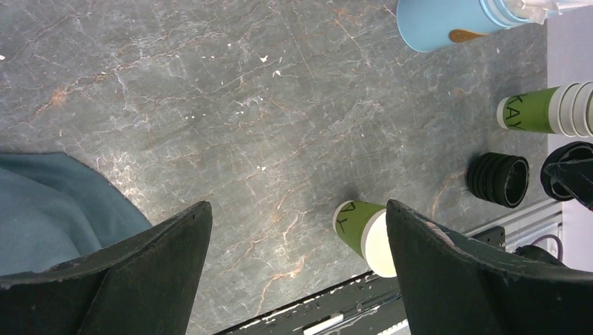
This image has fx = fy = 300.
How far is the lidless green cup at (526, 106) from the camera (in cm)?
49.4
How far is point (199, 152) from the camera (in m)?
0.38
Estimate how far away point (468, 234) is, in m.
0.58
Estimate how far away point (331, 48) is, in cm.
42.9
